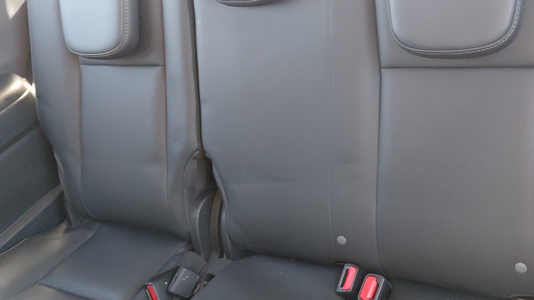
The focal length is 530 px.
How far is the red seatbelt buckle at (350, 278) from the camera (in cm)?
87.7
